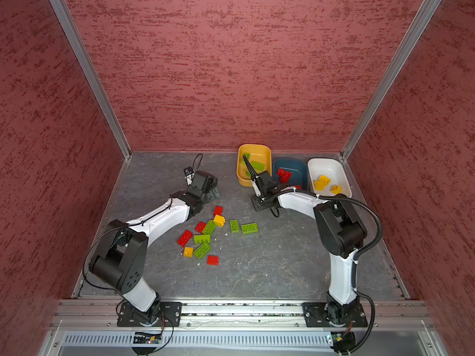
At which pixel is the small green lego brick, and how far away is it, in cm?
(234, 225), 94.7 cm
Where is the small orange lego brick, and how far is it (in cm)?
(188, 252), 88.3 cm
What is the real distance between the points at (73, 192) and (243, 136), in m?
0.786
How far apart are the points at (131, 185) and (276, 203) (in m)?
0.719
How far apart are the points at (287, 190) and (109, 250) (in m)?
0.509
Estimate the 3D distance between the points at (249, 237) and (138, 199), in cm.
53.2
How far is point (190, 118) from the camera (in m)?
1.096
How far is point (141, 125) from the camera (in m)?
1.141
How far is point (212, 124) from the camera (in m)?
1.122
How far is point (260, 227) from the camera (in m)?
0.961
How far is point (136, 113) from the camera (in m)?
1.083
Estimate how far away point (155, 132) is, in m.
1.174
